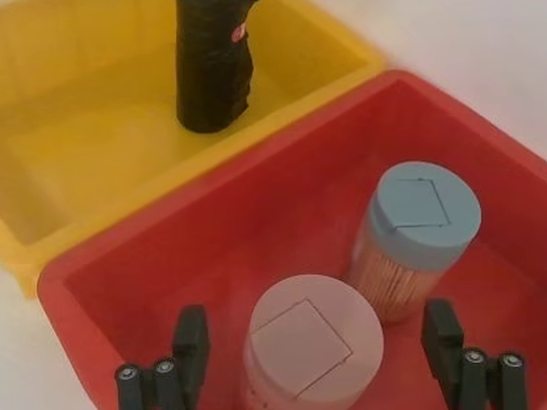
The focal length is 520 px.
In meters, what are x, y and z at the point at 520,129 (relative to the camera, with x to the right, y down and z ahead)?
(0.143, -0.044, 0.295)

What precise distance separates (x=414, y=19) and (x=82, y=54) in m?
0.229

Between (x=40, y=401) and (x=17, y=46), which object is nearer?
(x=40, y=401)

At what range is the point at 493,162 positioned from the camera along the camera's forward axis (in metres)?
0.294

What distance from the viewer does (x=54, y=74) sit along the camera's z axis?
14.34 inches

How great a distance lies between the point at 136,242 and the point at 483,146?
198 mm

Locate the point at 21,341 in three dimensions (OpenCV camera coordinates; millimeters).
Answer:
(-124, 67, 258)

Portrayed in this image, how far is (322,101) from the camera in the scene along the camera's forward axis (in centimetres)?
29.8

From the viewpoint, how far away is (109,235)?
234 millimetres

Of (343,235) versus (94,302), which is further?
(343,235)

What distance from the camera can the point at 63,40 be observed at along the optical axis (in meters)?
0.354

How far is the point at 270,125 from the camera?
0.284 m

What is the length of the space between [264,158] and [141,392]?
154 millimetres

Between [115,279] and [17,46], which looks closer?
[115,279]

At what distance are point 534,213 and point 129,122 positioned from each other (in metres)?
0.262

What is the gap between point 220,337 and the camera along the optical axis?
0.896 feet

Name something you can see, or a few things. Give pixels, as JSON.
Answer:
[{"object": "grey-lidded jar", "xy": [422, 216]}, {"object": "pink-lidded jar", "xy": [304, 339]}]

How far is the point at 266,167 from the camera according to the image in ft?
0.900
